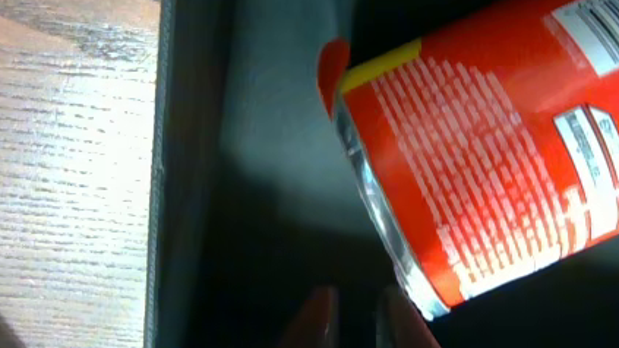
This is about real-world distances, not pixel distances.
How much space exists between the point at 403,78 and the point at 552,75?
32 mm

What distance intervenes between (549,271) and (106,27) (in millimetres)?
184

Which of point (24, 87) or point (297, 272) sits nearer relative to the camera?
point (24, 87)

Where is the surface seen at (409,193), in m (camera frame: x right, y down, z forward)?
(0.022, 0.004, 0.101)

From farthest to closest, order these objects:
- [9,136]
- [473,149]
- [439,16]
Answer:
[9,136]
[439,16]
[473,149]

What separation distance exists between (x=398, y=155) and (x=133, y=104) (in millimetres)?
97

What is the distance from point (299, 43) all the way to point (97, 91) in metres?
0.067

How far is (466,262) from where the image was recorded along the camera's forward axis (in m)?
0.102

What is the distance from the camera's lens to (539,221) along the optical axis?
0.100 metres

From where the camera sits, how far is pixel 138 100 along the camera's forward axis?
15.8 cm

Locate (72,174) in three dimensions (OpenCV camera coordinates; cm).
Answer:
(-8.0, 0.0, 17.0)

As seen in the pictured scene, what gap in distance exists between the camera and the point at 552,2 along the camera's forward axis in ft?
0.341

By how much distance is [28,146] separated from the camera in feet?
0.544

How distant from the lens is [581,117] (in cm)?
9.5

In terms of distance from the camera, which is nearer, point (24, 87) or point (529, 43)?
point (529, 43)

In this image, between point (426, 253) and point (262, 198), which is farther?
point (262, 198)

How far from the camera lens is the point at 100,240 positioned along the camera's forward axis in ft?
0.599

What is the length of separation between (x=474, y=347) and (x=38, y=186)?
0.175m

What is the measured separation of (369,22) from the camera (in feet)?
0.474

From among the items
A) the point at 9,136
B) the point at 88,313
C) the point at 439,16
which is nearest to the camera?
the point at 439,16

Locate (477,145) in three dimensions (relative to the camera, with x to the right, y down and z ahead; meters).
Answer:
(0.036, -0.006, 0.098)

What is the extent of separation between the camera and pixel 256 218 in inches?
6.91

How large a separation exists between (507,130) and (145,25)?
0.111 meters
